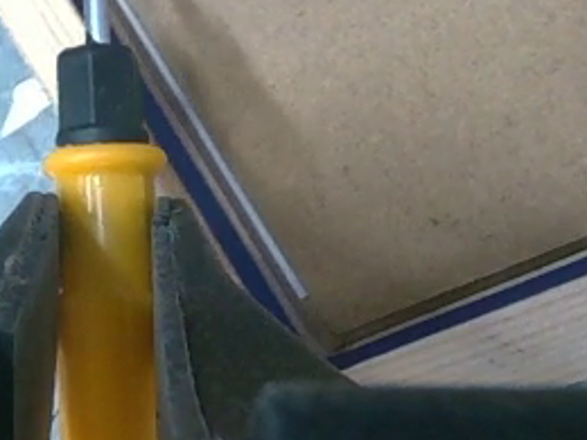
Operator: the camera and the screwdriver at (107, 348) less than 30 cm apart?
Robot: Yes.
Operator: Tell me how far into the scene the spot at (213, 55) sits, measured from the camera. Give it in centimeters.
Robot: 16.5 cm.
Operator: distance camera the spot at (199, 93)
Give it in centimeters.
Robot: 16.9 cm.
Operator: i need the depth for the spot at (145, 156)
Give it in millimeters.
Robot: 146 mm.
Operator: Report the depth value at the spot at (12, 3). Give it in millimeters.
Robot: 163 mm.
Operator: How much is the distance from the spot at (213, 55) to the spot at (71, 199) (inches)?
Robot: 1.5 in.
